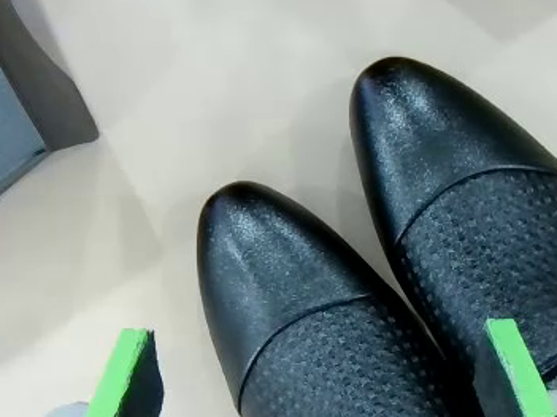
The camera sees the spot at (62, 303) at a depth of 27.3 centimetres.
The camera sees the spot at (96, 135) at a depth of 27.5 centimetres.
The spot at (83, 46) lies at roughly 28.2 centimetres from the camera.
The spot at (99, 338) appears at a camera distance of 26.9 centimetres.
